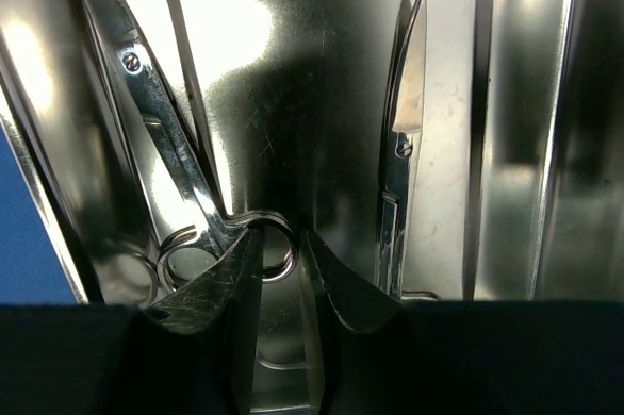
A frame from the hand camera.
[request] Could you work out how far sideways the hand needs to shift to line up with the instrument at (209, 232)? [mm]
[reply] left: 22
